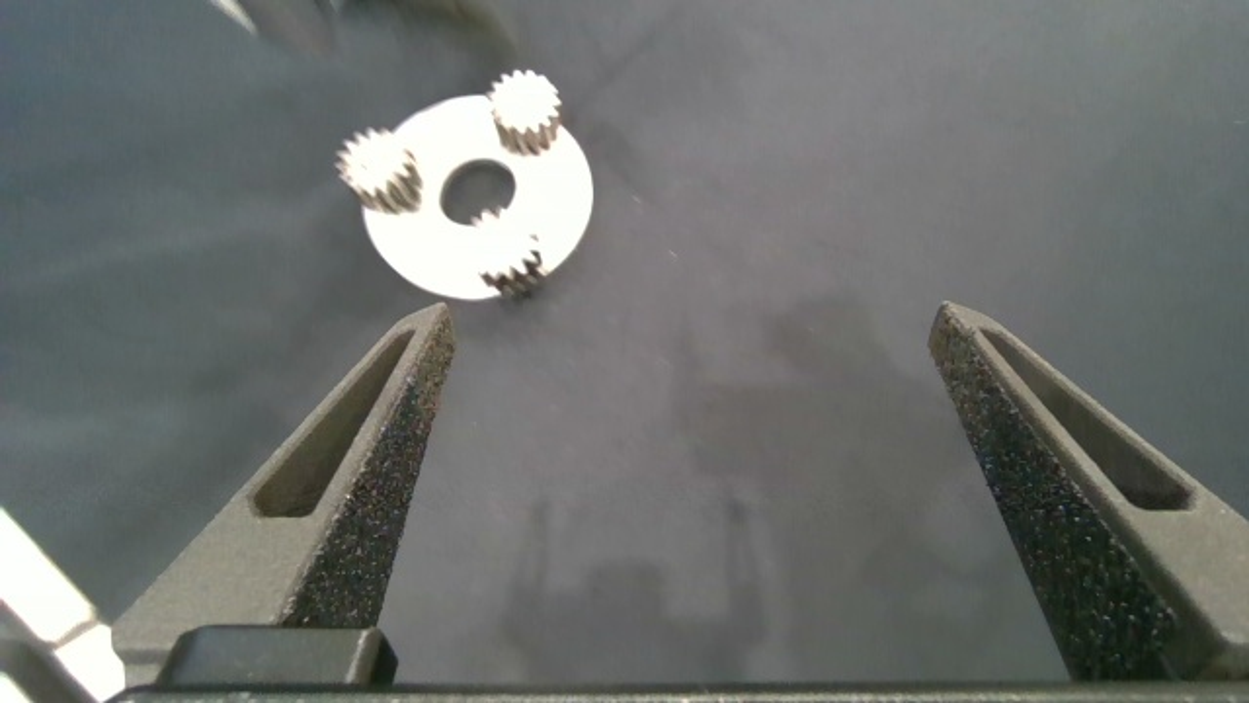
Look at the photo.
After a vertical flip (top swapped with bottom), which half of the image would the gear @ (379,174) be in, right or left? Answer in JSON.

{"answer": "left"}

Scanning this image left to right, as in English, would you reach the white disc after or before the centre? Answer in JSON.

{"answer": "before"}

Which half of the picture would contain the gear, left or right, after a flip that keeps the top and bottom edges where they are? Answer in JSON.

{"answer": "right"}

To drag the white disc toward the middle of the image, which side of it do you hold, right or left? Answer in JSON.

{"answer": "right"}

